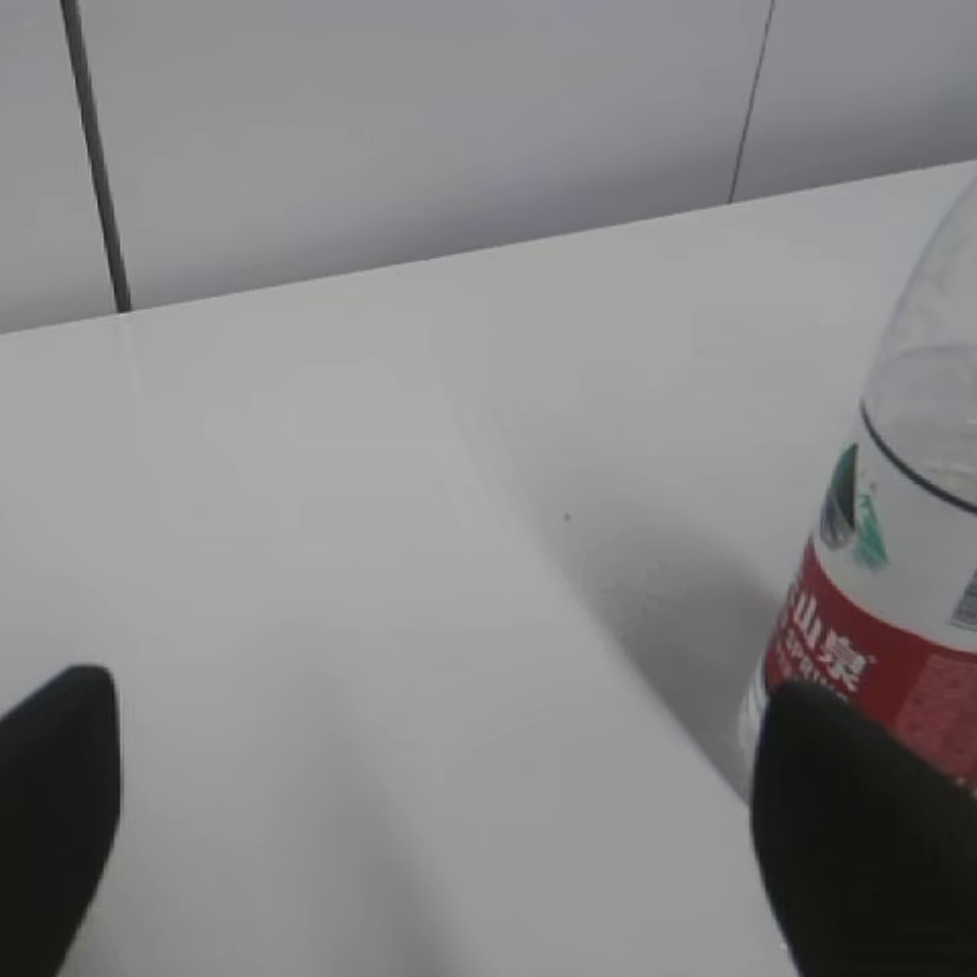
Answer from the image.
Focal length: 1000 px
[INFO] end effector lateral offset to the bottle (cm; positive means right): 10.3
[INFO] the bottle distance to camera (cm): 21.4
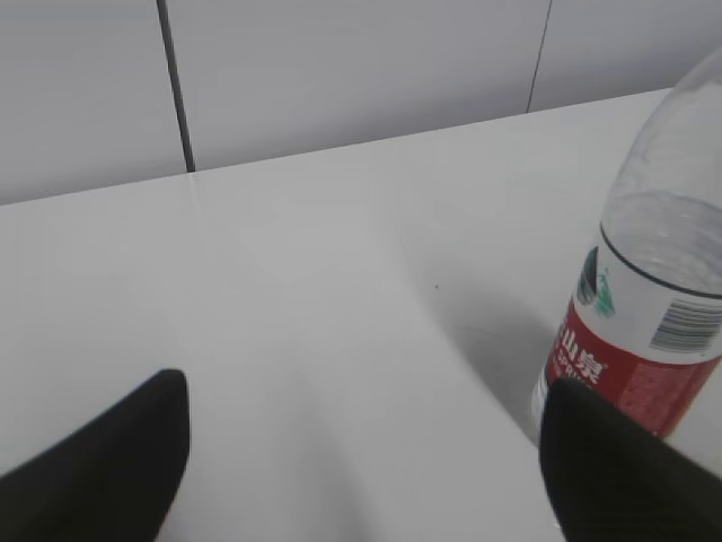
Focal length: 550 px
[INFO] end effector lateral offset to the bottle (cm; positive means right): 10.3
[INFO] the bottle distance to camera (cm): 21.4
